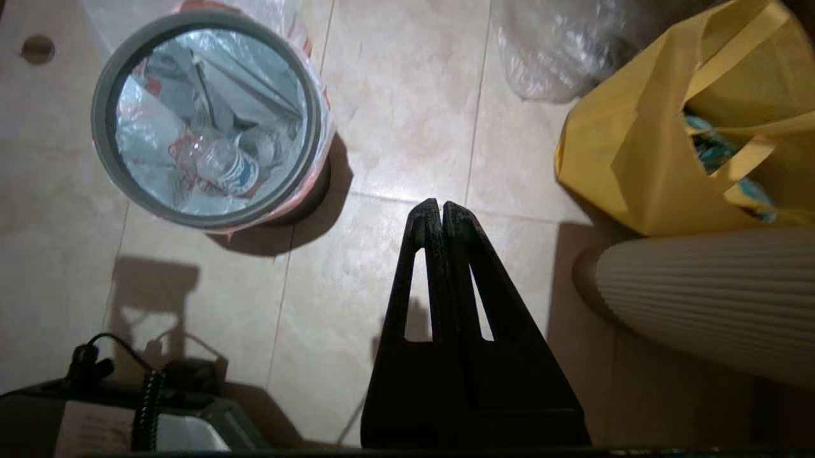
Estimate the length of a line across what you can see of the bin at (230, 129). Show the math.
True span ≈ 27.9 cm
Edges: (104, 67), (319, 174)
Span in the image = √((319 − 104)² + (174 − 67)²) = 240 px
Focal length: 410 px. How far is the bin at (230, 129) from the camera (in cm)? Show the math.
Depth = focal length × true span ÷ span in the image = 410 × 27.9 ÷ 240 = 47.7 cm
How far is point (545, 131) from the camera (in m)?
0.774
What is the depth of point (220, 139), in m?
0.560
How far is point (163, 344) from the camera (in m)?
0.728
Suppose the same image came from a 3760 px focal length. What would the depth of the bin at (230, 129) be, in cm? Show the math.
Depth = focal length × true span ÷ span in the image = 3760 × 27.9 ÷ 240 = 437.1 cm
